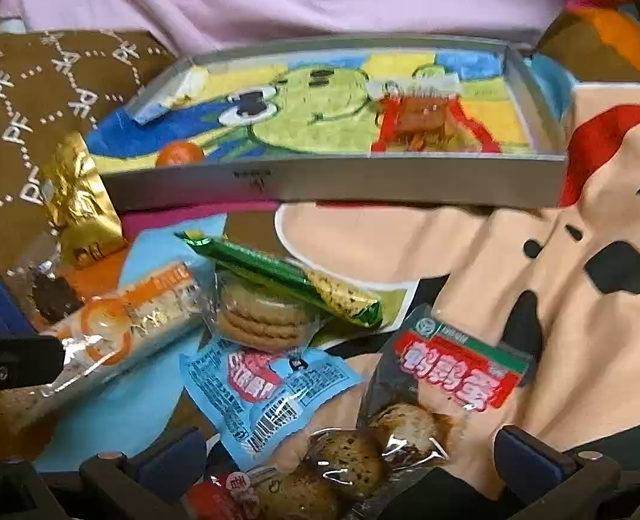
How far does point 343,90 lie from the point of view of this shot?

15.5 in.

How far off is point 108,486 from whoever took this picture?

2.7 in.

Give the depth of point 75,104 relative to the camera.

14.4 in.

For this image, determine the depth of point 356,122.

13.5 in.

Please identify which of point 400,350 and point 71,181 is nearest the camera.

Point 400,350.

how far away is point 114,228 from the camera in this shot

10.4 in.

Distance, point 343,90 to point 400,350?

10.9 in.

